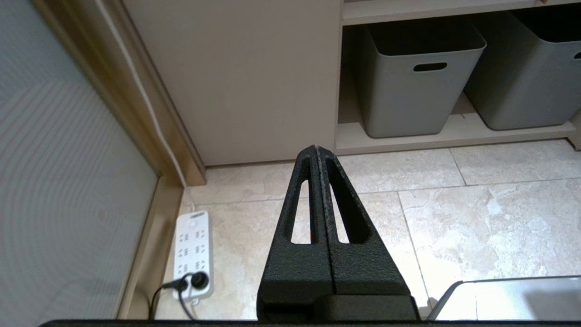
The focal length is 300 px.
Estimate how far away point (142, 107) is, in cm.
67.8
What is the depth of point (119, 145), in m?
0.650
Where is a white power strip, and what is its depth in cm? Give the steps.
Position in the image: (192, 259)
Opposite edges: (190, 212), (194, 299)
Size in the image = sqrt((194 - 190)^2 + (299 - 212)^2) = 87 px
Real size ≈ 23.4 cm
Depth = focal length * real size / size in the image = 300 * 23.4 / 87 = 80.7 cm
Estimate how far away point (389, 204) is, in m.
0.841
